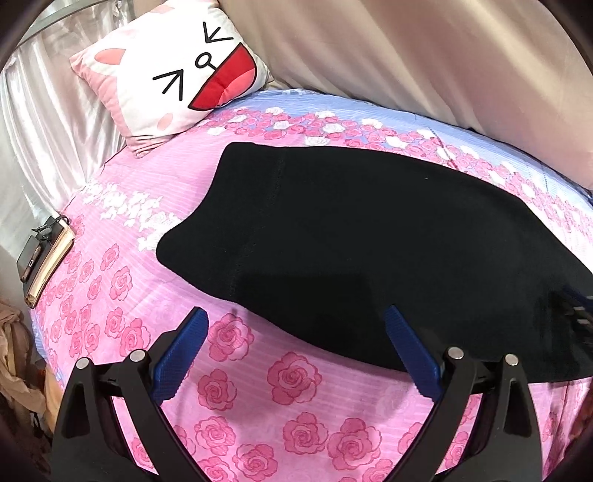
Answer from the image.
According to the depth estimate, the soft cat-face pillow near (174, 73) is 308 millimetres from the camera.
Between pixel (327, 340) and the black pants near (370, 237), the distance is 90 millimetres.
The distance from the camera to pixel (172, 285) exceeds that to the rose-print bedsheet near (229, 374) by 48 millimetres.
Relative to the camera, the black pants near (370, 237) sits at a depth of 183 millimetres.
